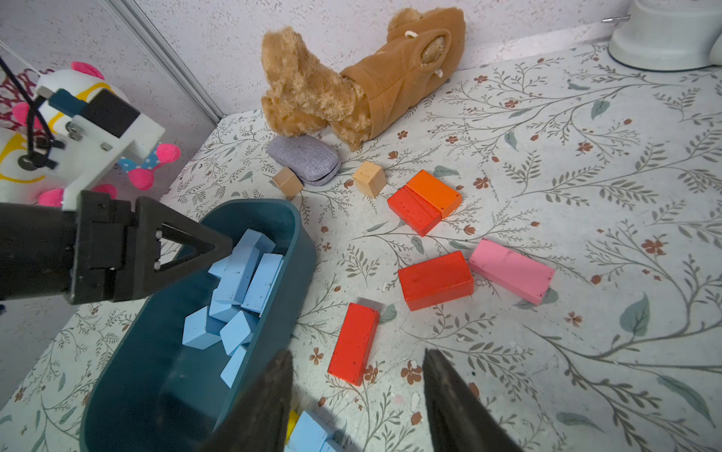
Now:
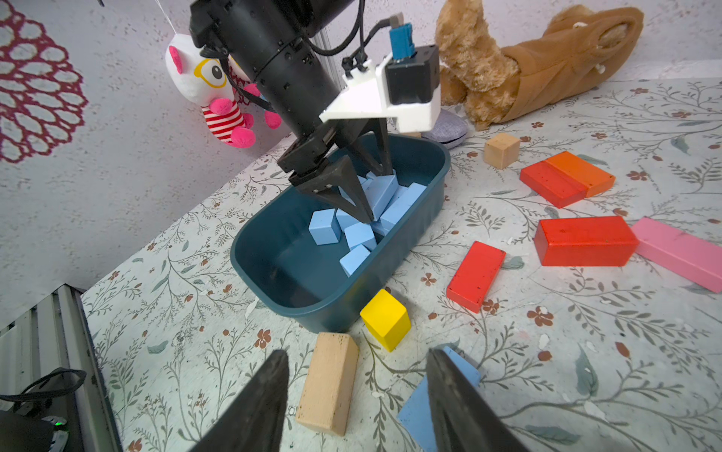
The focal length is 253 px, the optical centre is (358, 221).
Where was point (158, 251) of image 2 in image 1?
[28, 400]
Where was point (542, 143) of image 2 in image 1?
[407, 158]
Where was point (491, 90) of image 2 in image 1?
[346, 118]
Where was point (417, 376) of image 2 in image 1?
out of view
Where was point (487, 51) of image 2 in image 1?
[324, 86]
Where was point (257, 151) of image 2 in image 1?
hidden
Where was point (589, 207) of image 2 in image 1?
[446, 229]
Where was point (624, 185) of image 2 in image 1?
[471, 196]
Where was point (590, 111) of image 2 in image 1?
[444, 110]
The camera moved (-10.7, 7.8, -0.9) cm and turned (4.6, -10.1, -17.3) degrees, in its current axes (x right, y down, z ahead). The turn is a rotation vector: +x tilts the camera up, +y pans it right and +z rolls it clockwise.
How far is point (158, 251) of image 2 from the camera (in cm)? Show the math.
In image 1: (28, 400)
Lens distortion: small, but non-square pixels can throw off triangulation
Depth by eye ~ 43.0 cm
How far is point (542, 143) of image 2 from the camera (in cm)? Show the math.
In image 1: (407, 158)
Lens distortion: small
Without the rotation = (407, 158) rotated by (-4.6, 10.1, 17.3) degrees = (468, 201)
Shift in x = 468 - 542 = -74 px
Pixels from centre = 468 - 358 = 110 px
Depth = (focal length * move right - pixels from centre * move ahead) / shift = (253 * (-10.7) - 110 * (-0.9)) / (-74) = (-2707.1 - (-99)) / (-74) = -2608.1 / (-74) = 35.2 cm
